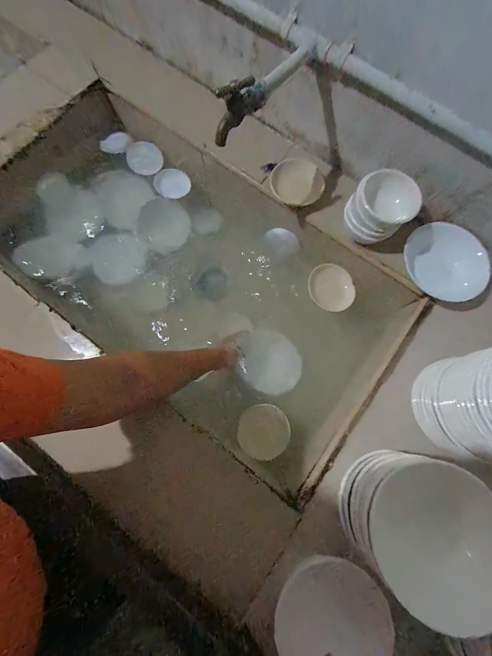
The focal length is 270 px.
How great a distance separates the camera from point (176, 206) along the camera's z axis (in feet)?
2.300

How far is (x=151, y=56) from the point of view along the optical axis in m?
0.692

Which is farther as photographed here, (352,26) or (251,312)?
(251,312)

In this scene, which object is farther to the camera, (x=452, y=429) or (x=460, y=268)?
(x=460, y=268)

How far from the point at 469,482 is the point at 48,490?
23.43 inches

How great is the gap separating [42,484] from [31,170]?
70.4 cm

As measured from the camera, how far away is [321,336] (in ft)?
2.074

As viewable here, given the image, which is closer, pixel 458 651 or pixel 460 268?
pixel 458 651

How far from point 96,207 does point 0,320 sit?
325 millimetres

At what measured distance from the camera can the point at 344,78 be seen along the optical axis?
1.517 ft

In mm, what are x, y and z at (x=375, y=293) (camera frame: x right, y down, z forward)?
(273, -72, 576)

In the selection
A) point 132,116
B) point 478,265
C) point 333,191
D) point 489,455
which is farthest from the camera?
point 132,116

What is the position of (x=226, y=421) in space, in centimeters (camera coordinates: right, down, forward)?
(-4.0, 18.6, 54.5)

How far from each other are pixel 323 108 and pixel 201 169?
290 millimetres

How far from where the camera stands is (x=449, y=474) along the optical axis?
1.190 feet

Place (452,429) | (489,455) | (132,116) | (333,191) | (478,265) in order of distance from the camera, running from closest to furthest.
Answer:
(489,455)
(452,429)
(478,265)
(333,191)
(132,116)

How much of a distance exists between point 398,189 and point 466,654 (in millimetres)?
645

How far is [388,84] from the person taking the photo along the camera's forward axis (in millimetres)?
462

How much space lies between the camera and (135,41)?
2.124 feet

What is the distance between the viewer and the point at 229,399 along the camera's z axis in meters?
0.557

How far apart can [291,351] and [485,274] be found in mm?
389

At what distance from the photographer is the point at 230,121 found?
36.0 cm

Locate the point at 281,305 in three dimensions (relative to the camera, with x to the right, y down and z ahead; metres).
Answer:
(0.087, -0.053, 0.665)
